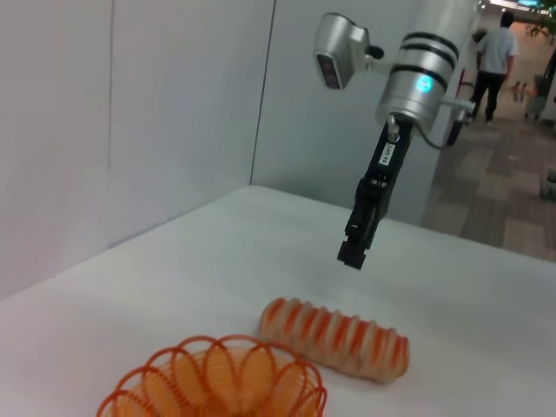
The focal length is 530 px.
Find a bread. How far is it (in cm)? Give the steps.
Location: (335, 337)
Edge pixels: (261, 315), (409, 364)
Size in pixels = √((409 − 261)² + (364 − 315)²) = 156 px
Actual size ≈ 13.7 cm
Depth = focal length × actual size / size in pixels = 530 × 13.7 / 156 = 46.5 cm
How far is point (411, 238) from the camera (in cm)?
81.7
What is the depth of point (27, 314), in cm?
49.7
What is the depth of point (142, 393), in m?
0.36
